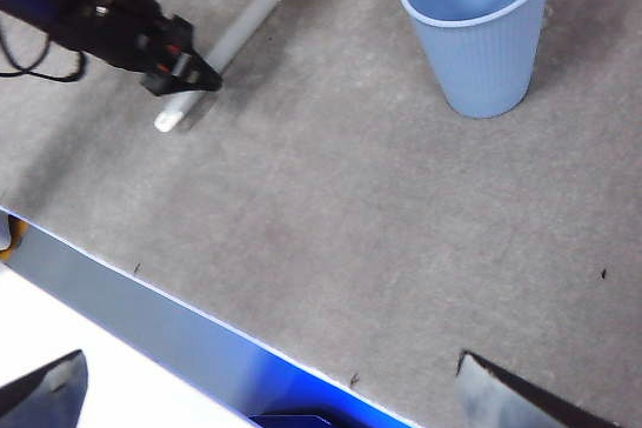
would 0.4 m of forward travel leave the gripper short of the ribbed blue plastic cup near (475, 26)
No
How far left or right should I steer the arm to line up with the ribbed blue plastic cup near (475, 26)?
10.7 cm to the right
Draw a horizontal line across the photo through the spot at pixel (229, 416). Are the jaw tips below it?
No
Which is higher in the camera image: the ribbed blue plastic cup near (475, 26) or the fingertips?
The ribbed blue plastic cup near (475, 26)
